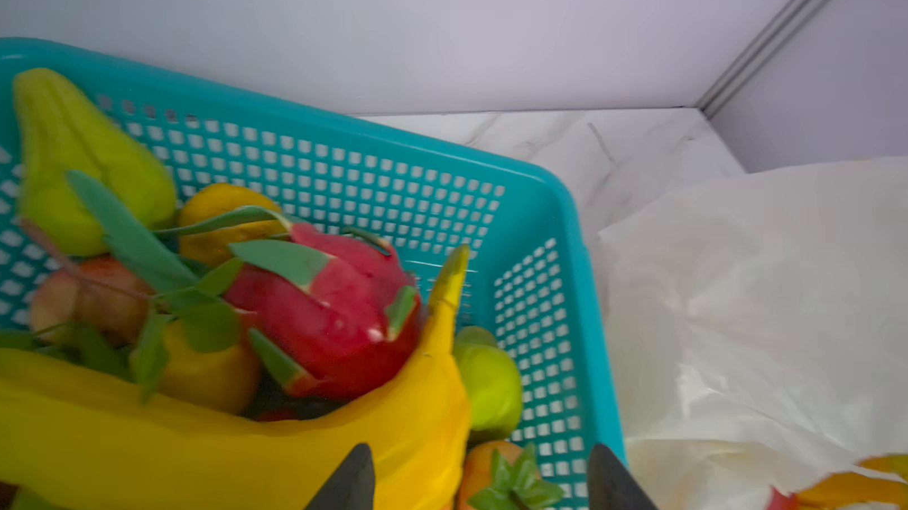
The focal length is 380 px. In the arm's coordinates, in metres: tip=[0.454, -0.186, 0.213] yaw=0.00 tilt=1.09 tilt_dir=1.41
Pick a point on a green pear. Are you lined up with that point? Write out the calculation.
Green pear: at (73, 153)
Spot straight below the gripper: (418, 497)
Error right in the picture ~ -0.193 m
Error up in the picture ~ 0.143 m
Picture right, in the arm's axes = (cos(yaw), sin(yaw)) = (cos(0.00), sin(0.00)) = (1.000, 0.000)
Picture up, in the arm's axes = (-sin(yaw), cos(yaw)) = (0.000, 1.000)
Move = error right * picture right + error up * picture up = -0.193 * (1.000, 0.000) + 0.143 * (0.000, 1.000) = (-0.193, 0.143) m
New position = tip + move = (0.454, -0.186) + (-0.193, 0.143) = (0.261, -0.043) m
Length of the move = sqrt((-0.193)**2 + 0.143**2) = 0.240 m
Lined up (within 0.02 m)? 0.240 >= 0.02, so no
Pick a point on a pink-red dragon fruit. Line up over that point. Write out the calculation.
Pink-red dragon fruit: at (330, 316)
Spot straight below the gripper: (418, 497)
Error right in the picture ~ -0.052 m
Error up in the picture ~ 0.075 m
Picture right, in the arm's axes = (cos(yaw), sin(yaw)) = (cos(0.00), sin(0.00)) = (1.000, 0.000)
Picture up, in the arm's axes = (-sin(yaw), cos(yaw)) = (0.000, 1.000)
Move = error right * picture right + error up * picture up = -0.052 * (1.000, 0.000) + 0.075 * (0.000, 1.000) = (-0.052, 0.075) m
New position = tip + move = (0.454, -0.186) + (-0.052, 0.075) = (0.402, -0.111) m
Length of the move = sqrt((-0.052)**2 + 0.075**2) = 0.091 m
Lined up to begin with (within 0.02 m)? 0.091 >= 0.02, so no
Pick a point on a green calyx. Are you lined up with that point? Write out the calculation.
Green calyx: at (501, 507)
Spot straight below the gripper: (418, 497)
Error right in the picture ~ 0.045 m
Error up in the picture ~ -0.003 m
Picture right, in the arm's axes = (cos(yaw), sin(yaw)) = (cos(0.00), sin(0.00)) = (1.000, 0.000)
Picture up, in the arm's axes = (-sin(yaw), cos(yaw)) = (0.000, 1.000)
Move = error right * picture right + error up * picture up = 0.045 * (1.000, 0.000) + (-0.003) * (0.000, 1.000) = (0.045, -0.003) m
New position = tip + move = (0.454, -0.186) + (0.045, -0.003) = (0.499, -0.189) m
Length of the move = sqrt(0.045**2 + (-0.003)**2) = 0.045 m
Lined up (within 0.02 m)? 0.045 >= 0.02, so no
